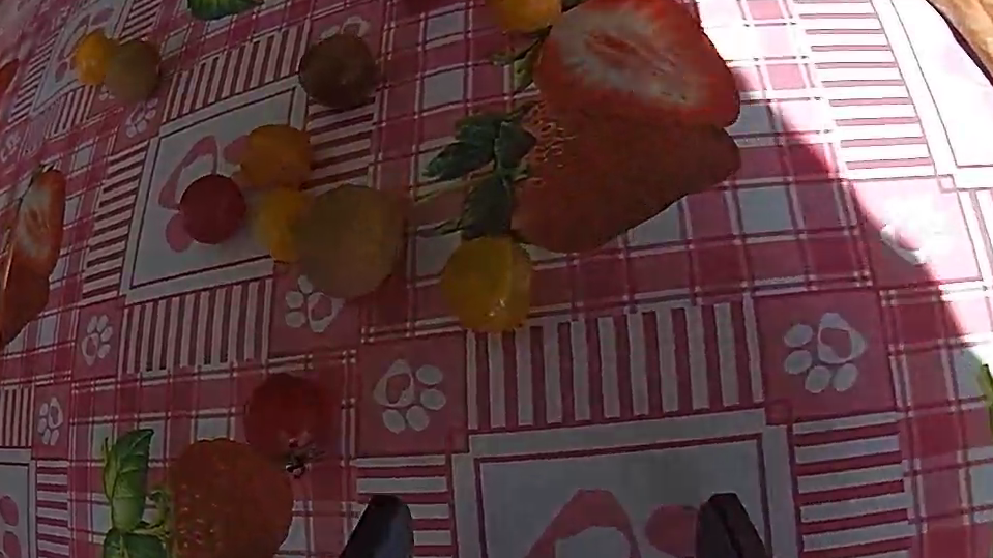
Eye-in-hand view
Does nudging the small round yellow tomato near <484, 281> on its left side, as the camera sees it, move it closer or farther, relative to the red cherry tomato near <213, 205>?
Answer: Farther.
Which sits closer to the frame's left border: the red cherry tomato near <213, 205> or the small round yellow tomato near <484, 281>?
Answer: The red cherry tomato.
